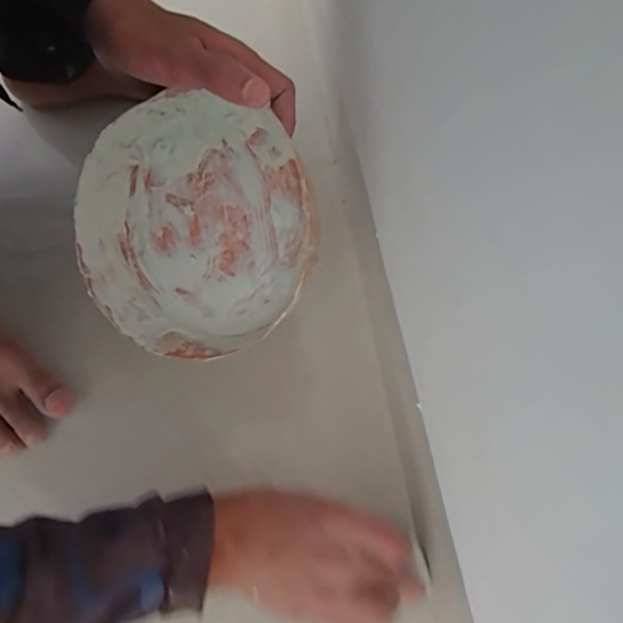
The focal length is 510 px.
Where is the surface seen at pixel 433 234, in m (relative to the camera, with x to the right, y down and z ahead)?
(0.149, -0.094, 0.628)

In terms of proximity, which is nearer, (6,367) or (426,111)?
(6,367)

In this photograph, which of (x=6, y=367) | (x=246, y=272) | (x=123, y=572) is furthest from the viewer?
(x=6, y=367)

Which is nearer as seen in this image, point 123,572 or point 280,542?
point 123,572

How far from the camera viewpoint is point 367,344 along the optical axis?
0.49m

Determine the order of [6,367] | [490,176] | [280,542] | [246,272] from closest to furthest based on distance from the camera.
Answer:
1. [280,542]
2. [246,272]
3. [6,367]
4. [490,176]

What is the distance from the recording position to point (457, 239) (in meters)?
0.61

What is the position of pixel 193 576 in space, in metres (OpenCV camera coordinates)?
(-0.072, 0.161, 0.312)

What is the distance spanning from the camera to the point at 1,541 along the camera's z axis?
285 millimetres

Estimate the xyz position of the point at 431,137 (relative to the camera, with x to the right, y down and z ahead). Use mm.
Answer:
(132, -192, 566)

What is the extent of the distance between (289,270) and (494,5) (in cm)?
27.8

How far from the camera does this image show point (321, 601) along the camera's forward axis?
0.32m

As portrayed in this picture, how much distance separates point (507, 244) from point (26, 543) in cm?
50.6

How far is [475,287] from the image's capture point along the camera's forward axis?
618mm

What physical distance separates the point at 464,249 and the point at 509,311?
0.290ft

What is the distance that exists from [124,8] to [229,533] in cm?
33.4

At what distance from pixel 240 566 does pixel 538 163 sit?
0.42 m

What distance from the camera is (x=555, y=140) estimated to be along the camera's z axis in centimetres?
44.9

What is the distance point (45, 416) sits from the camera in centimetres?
44.5

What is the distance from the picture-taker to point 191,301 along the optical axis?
16.22 inches

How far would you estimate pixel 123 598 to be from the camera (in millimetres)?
294

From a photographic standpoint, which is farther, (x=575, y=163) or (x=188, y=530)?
(x=575, y=163)

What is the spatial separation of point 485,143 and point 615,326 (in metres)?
0.22
